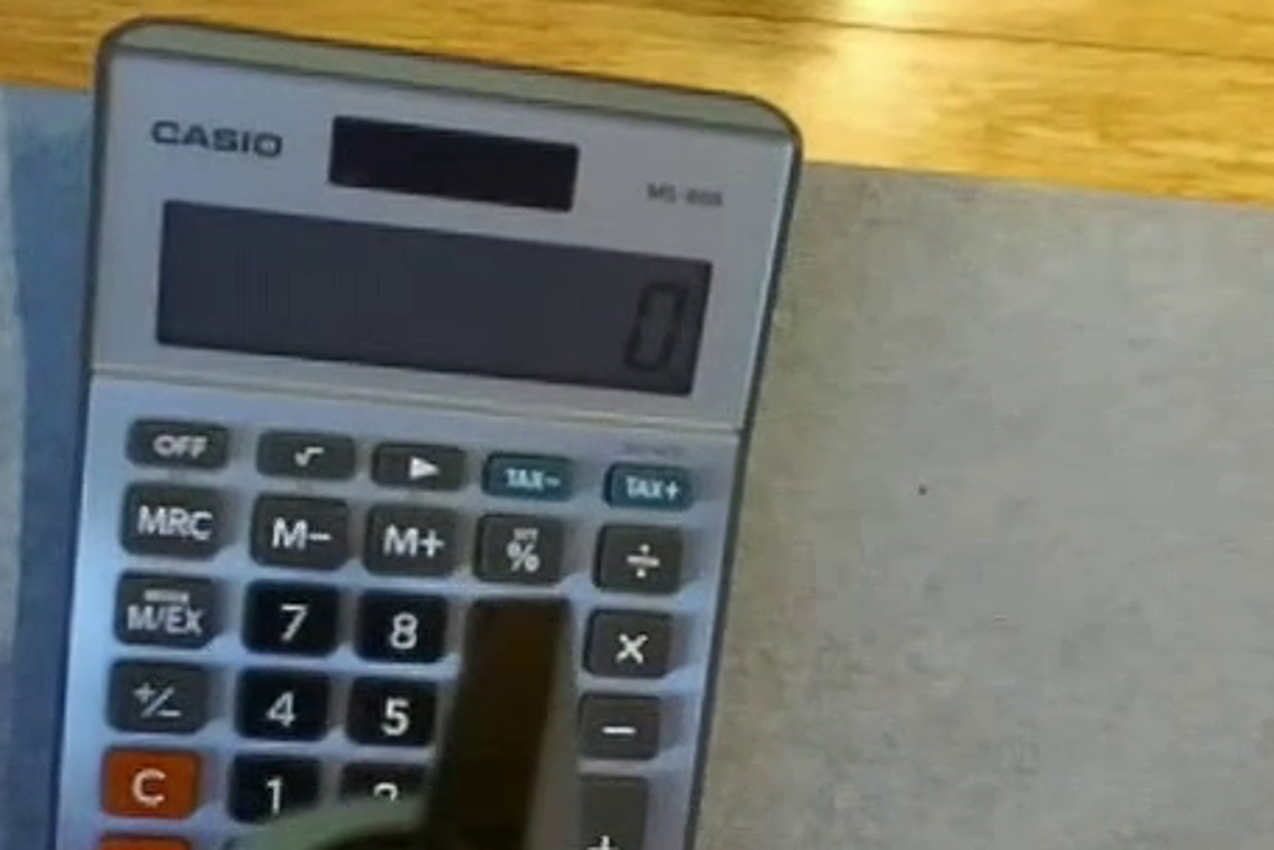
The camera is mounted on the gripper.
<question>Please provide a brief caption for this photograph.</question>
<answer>Casio calculator on a grey surface</answer>
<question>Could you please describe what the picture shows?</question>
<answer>The picture shows a silver Casio desktop calculator lying on a grey surface beside yellowish wood, with a dark, blurred object covering some of its keys.</answer>
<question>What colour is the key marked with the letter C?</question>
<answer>The key marked with the letter C is orange.</answer>
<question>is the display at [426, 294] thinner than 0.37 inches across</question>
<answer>No.</answer>
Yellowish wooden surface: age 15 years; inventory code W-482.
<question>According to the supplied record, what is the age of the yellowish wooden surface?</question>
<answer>The recorded age of the wooden surface is 15 years.</answer>
